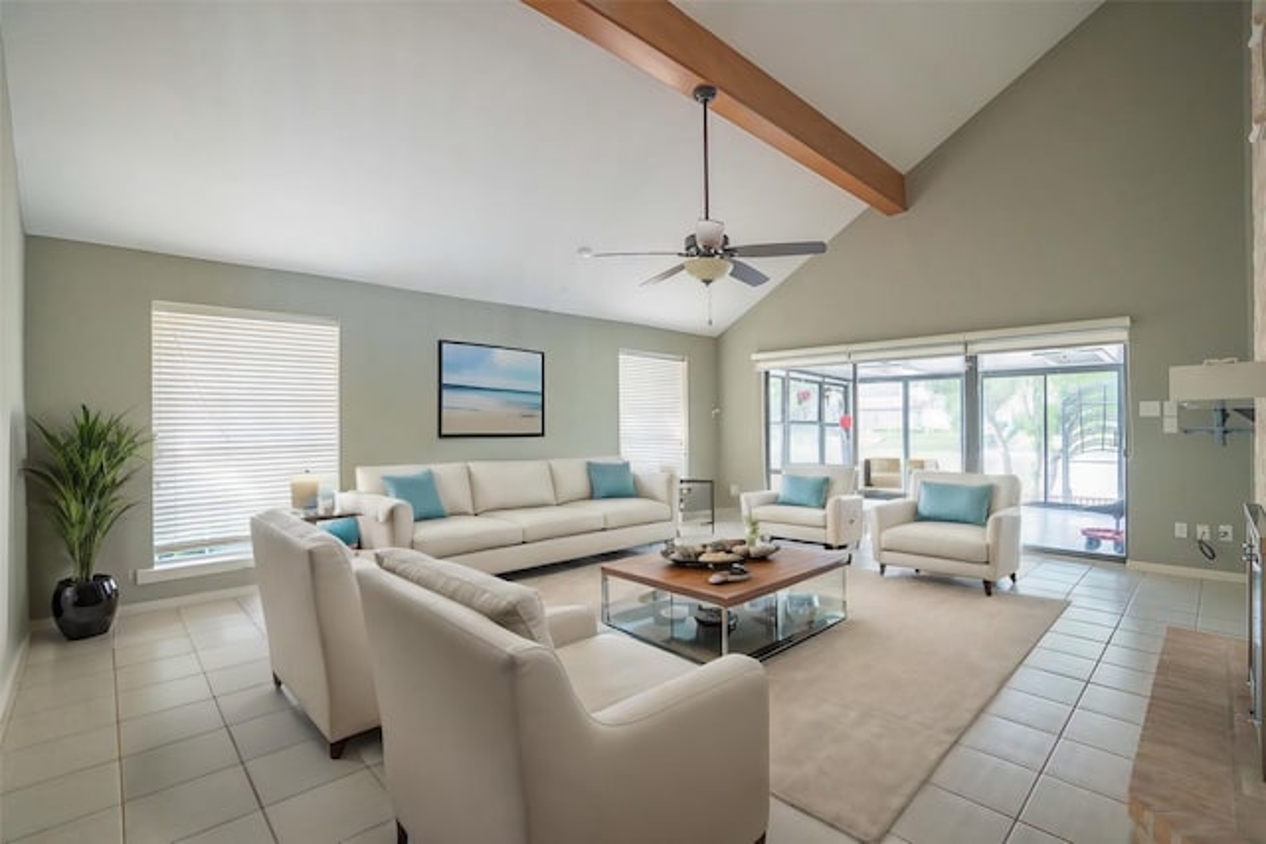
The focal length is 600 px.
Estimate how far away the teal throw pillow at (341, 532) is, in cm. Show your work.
Opposite edges: (317, 526), (359, 526)
Real size ≈ 30.4 cm
Size in pixels = 359 - 317 = 42 px
Depth = focal length * real size / size in pixels = 600 * 30.4 / 42 = 434.3 cm
